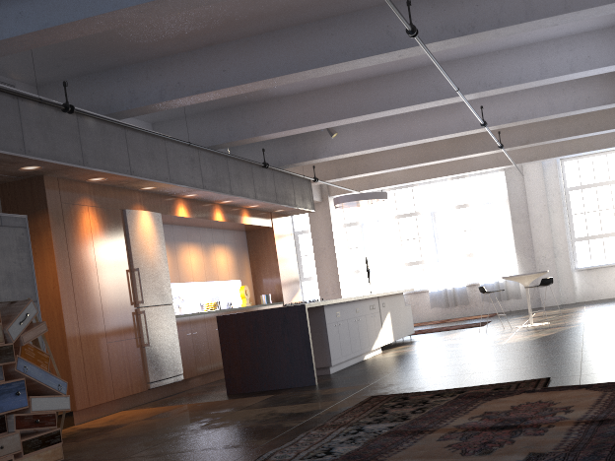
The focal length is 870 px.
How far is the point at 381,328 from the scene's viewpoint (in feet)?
46.2

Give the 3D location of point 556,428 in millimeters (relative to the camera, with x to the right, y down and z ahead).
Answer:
(1457, 1159, 4992)

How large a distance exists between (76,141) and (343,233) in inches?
610

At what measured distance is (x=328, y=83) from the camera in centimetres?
1242

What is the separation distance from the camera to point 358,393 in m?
8.61

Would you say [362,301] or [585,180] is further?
[585,180]

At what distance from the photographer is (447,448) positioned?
16.1ft

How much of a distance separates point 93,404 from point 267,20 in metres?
4.58

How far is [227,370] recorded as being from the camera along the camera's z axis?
1044 cm

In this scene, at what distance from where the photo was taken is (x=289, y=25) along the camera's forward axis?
9664 mm

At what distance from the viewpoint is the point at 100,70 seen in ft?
34.1

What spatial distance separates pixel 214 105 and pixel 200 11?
13.1 feet

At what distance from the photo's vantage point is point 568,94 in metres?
14.4

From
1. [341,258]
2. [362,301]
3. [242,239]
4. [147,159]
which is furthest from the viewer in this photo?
[341,258]

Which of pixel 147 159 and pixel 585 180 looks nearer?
pixel 147 159

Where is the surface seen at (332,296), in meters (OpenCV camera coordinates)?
(0.62, 1.61, 21.37)

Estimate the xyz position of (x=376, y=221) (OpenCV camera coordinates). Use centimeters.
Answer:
(191, -25, 2403)

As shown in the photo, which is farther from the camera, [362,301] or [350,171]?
[350,171]

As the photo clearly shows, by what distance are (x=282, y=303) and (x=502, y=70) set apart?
20.4 ft

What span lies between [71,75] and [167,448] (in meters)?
5.38

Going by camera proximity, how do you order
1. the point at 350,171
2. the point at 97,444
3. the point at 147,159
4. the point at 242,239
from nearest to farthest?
the point at 97,444, the point at 147,159, the point at 242,239, the point at 350,171

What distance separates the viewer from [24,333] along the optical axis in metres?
6.68

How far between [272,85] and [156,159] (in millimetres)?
1921
